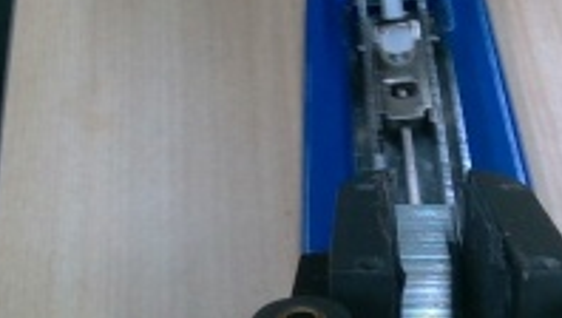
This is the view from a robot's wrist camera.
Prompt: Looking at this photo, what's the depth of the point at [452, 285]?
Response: 91 mm

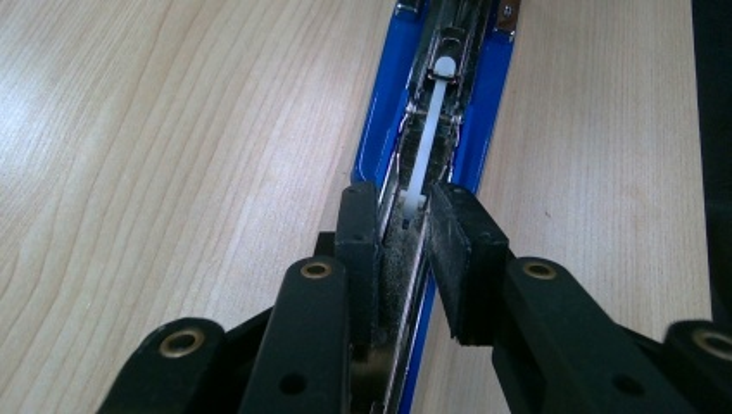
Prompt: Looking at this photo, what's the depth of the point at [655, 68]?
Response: 178 mm

